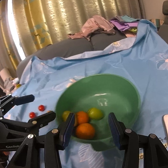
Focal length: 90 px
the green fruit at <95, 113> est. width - 45 mm
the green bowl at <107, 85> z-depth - 272 mm
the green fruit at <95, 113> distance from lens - 220 mm
